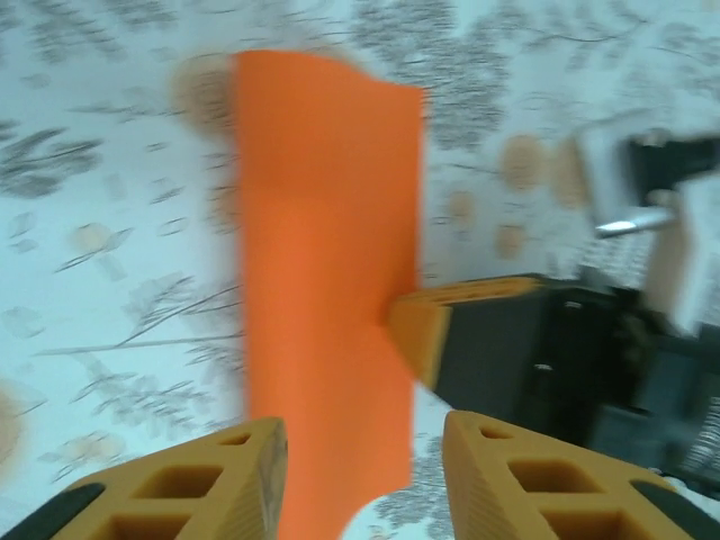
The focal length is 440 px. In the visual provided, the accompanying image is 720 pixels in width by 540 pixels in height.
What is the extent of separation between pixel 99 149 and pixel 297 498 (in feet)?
0.526

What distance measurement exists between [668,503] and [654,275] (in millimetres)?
117

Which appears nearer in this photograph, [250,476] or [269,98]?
[250,476]

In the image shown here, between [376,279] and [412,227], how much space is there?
29 millimetres

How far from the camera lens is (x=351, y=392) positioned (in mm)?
202

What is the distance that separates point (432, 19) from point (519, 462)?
17.7 cm

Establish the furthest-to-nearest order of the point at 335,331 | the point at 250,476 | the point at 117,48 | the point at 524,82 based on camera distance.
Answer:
the point at 524,82 → the point at 335,331 → the point at 117,48 → the point at 250,476

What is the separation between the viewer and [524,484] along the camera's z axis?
0.072m

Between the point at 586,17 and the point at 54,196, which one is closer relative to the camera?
the point at 54,196

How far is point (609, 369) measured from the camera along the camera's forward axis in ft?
0.500

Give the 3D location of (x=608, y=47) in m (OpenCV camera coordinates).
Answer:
(0.134, -0.118, 0.232)

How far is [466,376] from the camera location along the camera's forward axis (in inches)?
6.63

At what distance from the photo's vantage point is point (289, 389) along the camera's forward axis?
18.6 centimetres

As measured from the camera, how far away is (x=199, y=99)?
0.152 m

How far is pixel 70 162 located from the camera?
0.457 ft

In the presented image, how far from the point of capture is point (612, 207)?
0.148m

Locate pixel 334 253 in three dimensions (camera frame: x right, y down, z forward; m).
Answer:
(-0.008, -0.007, 0.184)

